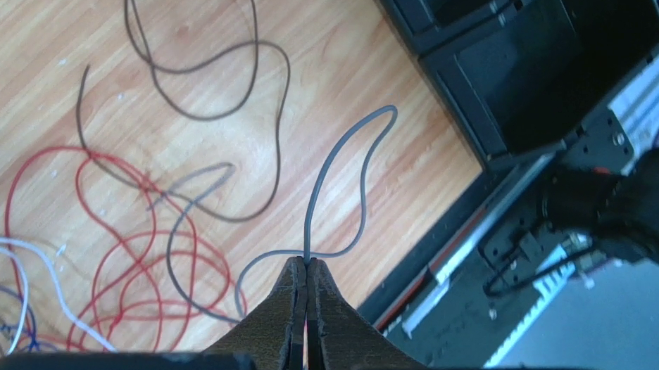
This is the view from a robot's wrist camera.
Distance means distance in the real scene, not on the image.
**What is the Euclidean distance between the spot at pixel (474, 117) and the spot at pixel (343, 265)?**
I get 0.164 m.

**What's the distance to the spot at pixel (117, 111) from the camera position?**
0.313 m from the camera.

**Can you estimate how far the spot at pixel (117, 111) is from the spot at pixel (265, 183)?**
They're about 0.117 m apart.

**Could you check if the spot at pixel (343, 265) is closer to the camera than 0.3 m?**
No.

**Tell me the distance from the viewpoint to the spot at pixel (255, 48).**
0.343 m.

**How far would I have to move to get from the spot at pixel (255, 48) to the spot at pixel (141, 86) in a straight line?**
Best guess: 0.087 m.

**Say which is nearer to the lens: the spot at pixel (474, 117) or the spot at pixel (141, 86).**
the spot at pixel (141, 86)

